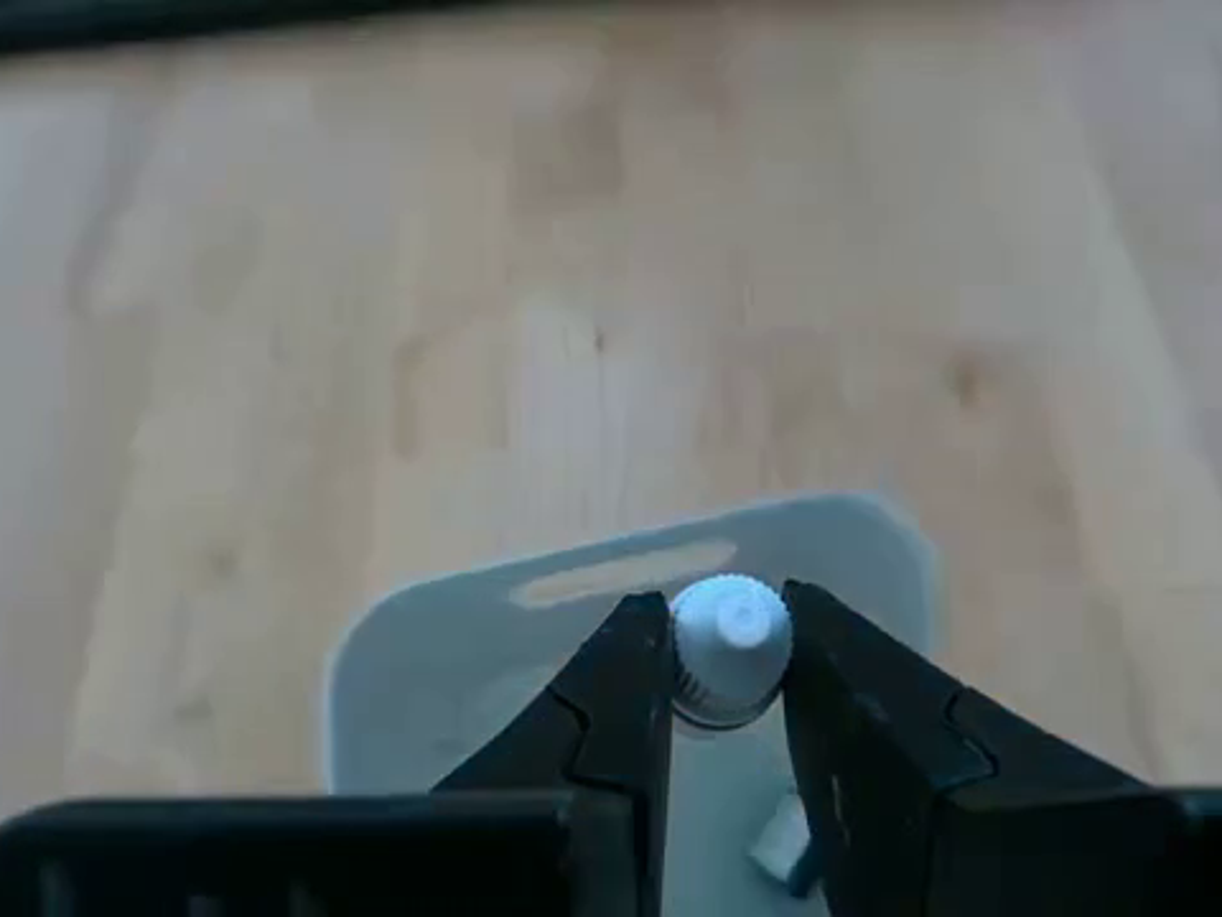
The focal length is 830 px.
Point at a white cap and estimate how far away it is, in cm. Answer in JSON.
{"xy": [731, 622], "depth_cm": 9.3}
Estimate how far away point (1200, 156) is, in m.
0.32
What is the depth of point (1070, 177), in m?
0.32
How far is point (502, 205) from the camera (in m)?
0.34
